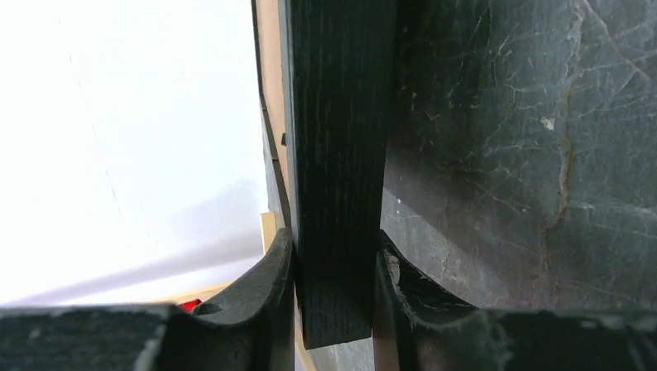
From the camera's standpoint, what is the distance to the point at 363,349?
0.999 feet

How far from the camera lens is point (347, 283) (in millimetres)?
114

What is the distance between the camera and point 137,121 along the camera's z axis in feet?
1.780

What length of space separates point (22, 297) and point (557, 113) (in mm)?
766

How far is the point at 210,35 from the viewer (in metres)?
0.525

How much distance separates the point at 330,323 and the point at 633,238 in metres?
0.090

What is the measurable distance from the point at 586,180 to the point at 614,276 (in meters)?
0.028

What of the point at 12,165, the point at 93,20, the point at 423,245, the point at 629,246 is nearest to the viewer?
the point at 629,246

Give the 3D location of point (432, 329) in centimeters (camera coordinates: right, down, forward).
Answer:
(1.3, 1.8, 4.3)

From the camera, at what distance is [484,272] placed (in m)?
0.146

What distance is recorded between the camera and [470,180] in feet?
0.475

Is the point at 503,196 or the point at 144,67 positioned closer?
the point at 503,196

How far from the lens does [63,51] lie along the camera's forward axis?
480 mm

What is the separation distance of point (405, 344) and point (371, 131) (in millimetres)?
53

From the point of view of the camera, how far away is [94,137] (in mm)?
533

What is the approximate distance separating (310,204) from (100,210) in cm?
59.7

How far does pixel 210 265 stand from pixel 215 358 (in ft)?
2.250

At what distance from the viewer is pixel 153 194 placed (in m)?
0.596

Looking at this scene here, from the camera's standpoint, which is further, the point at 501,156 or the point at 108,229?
the point at 108,229

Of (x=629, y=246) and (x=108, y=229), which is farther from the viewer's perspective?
(x=108, y=229)

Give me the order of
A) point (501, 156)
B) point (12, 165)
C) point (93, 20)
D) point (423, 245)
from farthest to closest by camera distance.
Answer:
point (12, 165)
point (93, 20)
point (423, 245)
point (501, 156)

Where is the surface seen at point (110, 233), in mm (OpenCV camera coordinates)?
(-356, 79, 597)

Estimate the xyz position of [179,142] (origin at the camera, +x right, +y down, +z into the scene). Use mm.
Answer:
(-234, -67, 575)
